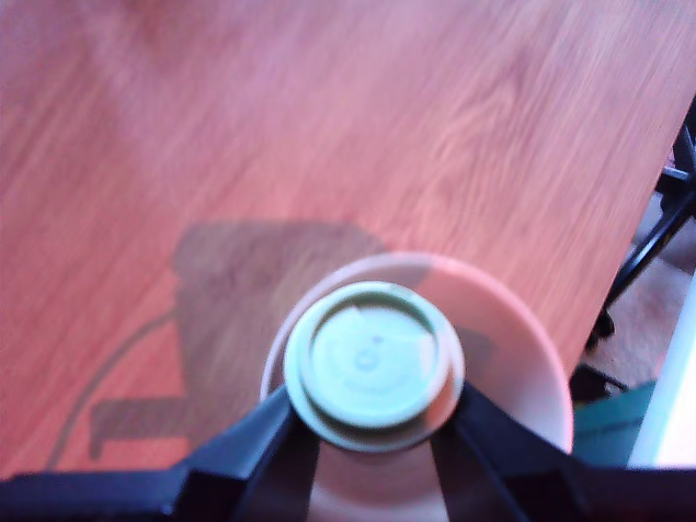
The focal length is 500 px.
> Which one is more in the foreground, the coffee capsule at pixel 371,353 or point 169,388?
the coffee capsule at pixel 371,353
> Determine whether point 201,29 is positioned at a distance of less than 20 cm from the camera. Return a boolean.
false
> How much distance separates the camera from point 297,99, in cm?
25.3 cm
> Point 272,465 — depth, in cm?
8.7 cm
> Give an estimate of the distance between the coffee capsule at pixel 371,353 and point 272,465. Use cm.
2.7 cm
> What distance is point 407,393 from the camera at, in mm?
92 mm
